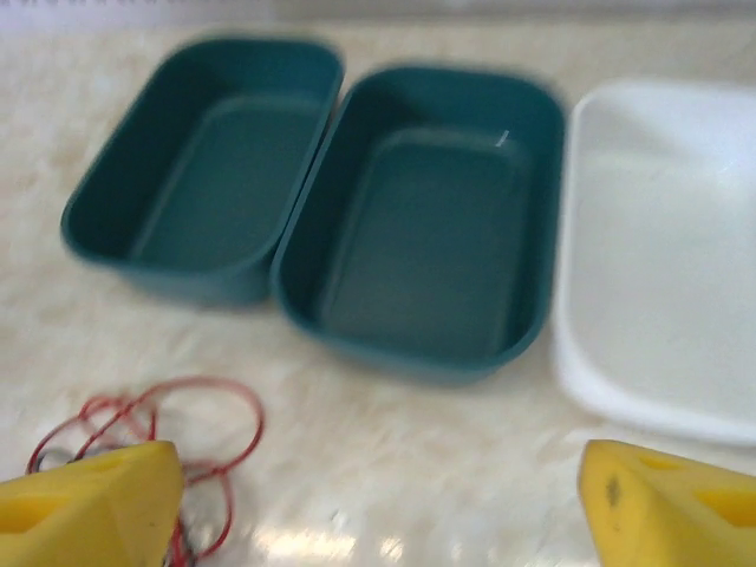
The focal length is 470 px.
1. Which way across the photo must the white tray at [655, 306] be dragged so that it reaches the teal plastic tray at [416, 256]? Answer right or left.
Left
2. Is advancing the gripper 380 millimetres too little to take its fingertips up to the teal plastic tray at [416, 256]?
No
